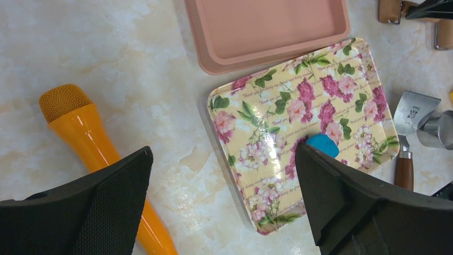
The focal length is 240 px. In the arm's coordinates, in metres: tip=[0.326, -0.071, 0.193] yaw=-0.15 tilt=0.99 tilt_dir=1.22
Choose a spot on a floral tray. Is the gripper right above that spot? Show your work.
Floral tray: pixel (315, 95)
Where the gripper would land: (187, 146)
Gap right in the picture: about 0.196 m
Gap up in the picture: about 0.079 m
Picture right, in the arm's axes = (cos(yaw), sin(yaw)) = (cos(-0.15), sin(-0.15)) = (0.989, -0.149)
Picture up, in the arm's axes = (-sin(yaw), cos(yaw)) = (0.149, 0.989)
Move = gap right * picture right + gap up * picture up = 0.196 * (0.989, -0.149) + 0.079 * (0.149, 0.989) = (0.206, 0.049) m
New position = tip + move = (0.326, -0.071) + (0.206, 0.049) = (0.532, -0.022) m
Length of the move = sqrt(0.206^2 + 0.049^2) = 0.212 m
Lined up (within 0.02 m)? 0.212 >= 0.02, so no
